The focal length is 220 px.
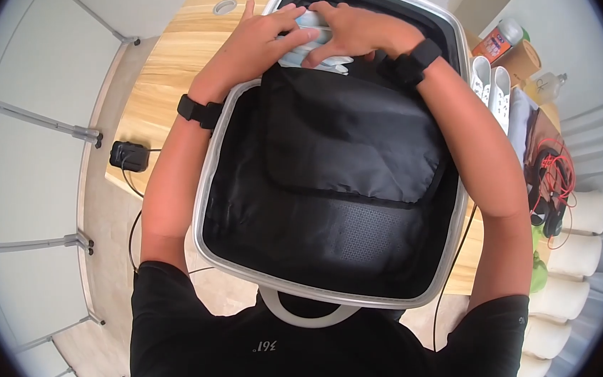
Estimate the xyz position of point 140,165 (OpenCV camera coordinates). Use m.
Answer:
(-0.287, -0.035, 0.312)

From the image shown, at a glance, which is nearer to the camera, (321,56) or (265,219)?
(321,56)

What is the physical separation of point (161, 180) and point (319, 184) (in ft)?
0.729

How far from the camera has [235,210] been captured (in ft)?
1.052

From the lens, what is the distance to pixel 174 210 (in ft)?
0.857

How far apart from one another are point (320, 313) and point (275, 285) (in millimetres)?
88

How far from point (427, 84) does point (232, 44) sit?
22.8cm

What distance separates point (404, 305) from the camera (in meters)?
0.234

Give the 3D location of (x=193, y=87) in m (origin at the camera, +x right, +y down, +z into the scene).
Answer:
(-0.135, -0.123, 0.228)

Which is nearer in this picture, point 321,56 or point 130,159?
point 321,56

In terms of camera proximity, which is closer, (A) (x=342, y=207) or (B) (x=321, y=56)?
(B) (x=321, y=56)

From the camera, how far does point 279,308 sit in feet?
0.884

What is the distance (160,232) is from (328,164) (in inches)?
10.12

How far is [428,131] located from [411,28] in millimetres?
136

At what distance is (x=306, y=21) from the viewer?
27.2 centimetres

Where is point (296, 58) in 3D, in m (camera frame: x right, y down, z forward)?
(-0.006, -0.186, 0.275)

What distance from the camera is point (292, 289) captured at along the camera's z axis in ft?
0.798

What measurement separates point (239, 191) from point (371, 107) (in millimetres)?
220

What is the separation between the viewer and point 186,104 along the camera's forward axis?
8.81 inches

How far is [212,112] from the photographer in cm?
24.1

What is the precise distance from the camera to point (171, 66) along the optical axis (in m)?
0.338
